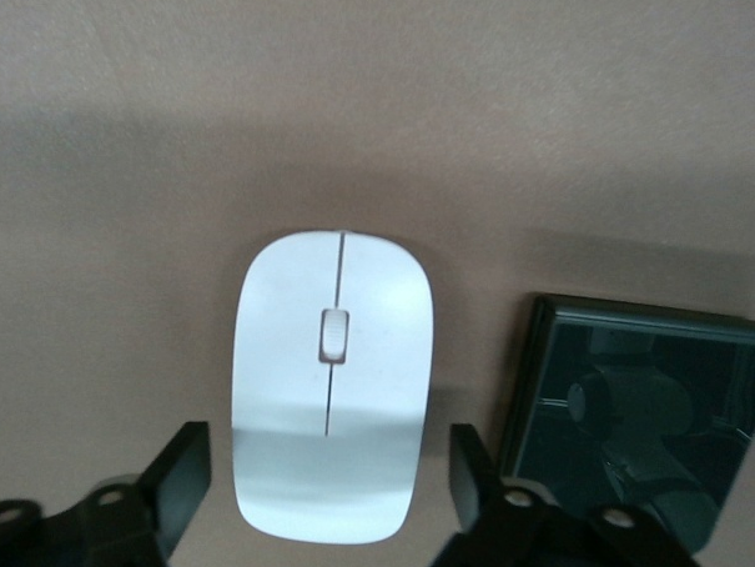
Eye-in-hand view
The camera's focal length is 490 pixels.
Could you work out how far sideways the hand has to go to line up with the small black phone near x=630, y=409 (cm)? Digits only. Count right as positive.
+9.2
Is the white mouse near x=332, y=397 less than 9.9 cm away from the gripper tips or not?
yes
